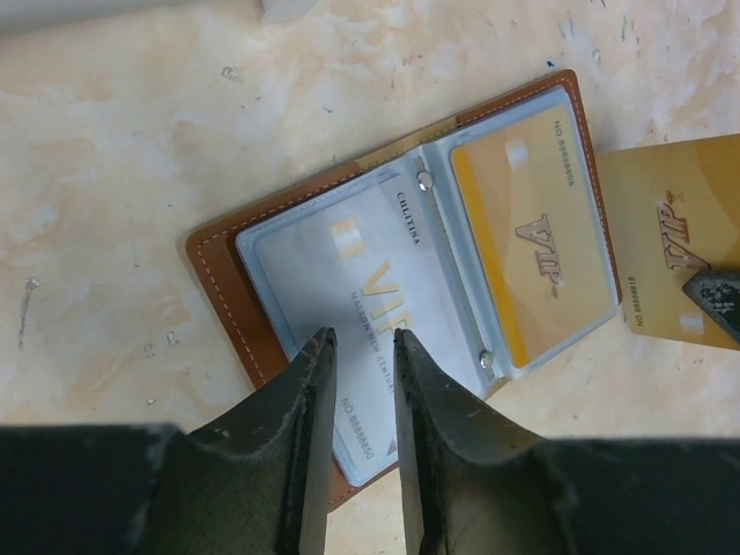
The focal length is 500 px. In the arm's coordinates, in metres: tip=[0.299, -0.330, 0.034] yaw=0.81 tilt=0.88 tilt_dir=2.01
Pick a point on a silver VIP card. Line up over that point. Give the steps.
Silver VIP card: pixel (340, 257)
Going straight down, the gripper lands at: (352, 337)
Error right in the image: about -0.004 m
Error up in the image: about 0.025 m
Image right, in the arm's axes = (cos(yaw), sin(yaw)) = (cos(0.81), sin(0.81)) = (0.689, 0.724)
Image up, in the arm's axes = (-sin(yaw), cos(yaw)) = (-0.724, 0.689)
Move = error right * image right + error up * image up = -0.004 * (0.689, 0.724) + 0.025 * (-0.724, 0.689) = (-0.021, 0.014) m
Goal = tip + move = (0.299, -0.330) + (-0.021, 0.014) = (0.278, -0.316) m
Length of the move = sqrt((-0.021)^2 + 0.014^2) = 0.025 m
Lined up already (within 0.02 m)? 0.025 >= 0.02, so no
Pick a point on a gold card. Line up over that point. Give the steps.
Gold card: pixel (681, 193)
Going straight down, the gripper lands at: (352, 337)
Error right in the image: about 0.123 m
Error up in the image: about 0.048 m
Image right, in the arm's axes = (cos(yaw), sin(yaw)) = (cos(0.81), sin(0.81)) = (0.689, 0.724)
Image up, in the arm's axes = (-sin(yaw), cos(yaw)) = (-0.724, 0.689)
Move = error right * image right + error up * image up = 0.123 * (0.689, 0.724) + 0.048 * (-0.724, 0.689) = (0.050, 0.122) m
Goal = tip + move = (0.299, -0.330) + (0.050, 0.122) = (0.349, -0.208) m
Length of the move = sqrt(0.050^2 + 0.122^2) = 0.132 m
Lined up already (within 0.02 m)? 0.132 >= 0.02, so no
